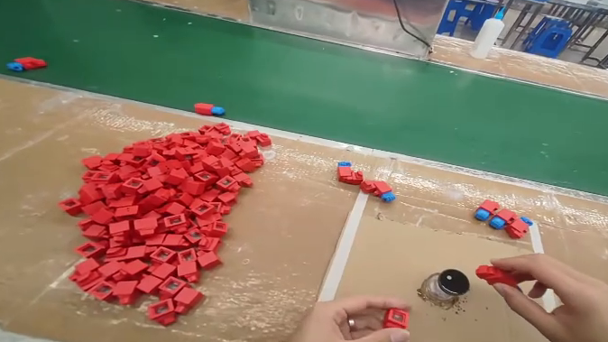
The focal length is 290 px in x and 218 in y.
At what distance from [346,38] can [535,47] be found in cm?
336.6

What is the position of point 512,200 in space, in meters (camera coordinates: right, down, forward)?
(0.351, 0.068, 0.418)

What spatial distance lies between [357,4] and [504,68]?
1.860 ft

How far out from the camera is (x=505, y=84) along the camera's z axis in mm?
783

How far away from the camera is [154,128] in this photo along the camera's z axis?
0.578 m

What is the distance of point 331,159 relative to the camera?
1.622 feet

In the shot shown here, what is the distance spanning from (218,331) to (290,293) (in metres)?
0.075

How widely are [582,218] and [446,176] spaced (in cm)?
24.5

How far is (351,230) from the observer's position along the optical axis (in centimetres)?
38.5

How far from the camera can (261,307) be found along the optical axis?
0.328m

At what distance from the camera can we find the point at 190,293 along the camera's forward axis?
330 millimetres

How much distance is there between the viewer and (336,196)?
43.0 cm

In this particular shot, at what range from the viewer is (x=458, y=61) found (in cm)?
88.1

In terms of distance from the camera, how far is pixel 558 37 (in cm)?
281.3

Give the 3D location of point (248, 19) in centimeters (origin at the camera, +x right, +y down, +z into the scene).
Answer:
(-17.0, -65.8, 100.4)

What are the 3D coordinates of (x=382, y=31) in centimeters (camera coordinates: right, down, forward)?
(24.7, -58.4, 86.5)

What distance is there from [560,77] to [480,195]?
0.904m

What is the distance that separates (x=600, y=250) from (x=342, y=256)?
39.7cm
